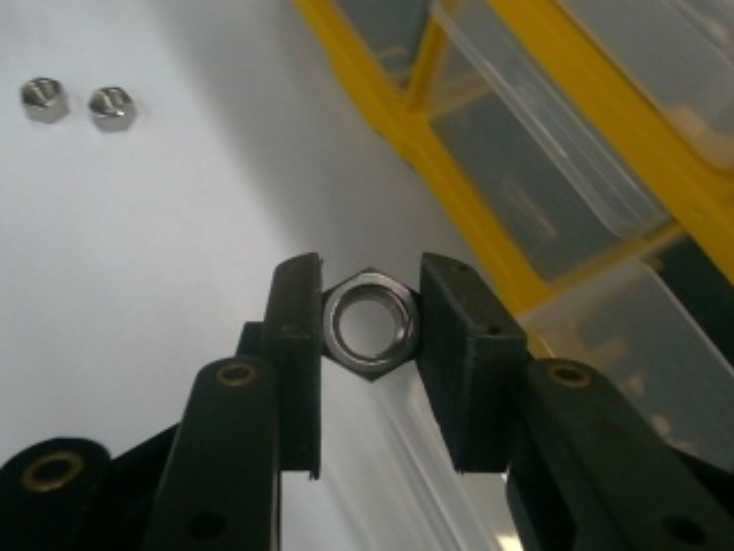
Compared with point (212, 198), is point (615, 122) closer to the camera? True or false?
True
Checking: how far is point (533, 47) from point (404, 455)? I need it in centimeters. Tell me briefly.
About 17 cm, straight-line.
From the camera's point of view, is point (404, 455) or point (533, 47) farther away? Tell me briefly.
That would be point (404, 455).
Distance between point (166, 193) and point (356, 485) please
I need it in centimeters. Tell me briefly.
17 cm or so.
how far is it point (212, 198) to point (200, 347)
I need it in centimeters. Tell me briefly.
Estimated: 8 cm.
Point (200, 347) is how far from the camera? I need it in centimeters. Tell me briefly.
I'd say 23 cm.
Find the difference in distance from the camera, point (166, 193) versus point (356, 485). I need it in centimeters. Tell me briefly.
Approximately 4 cm.
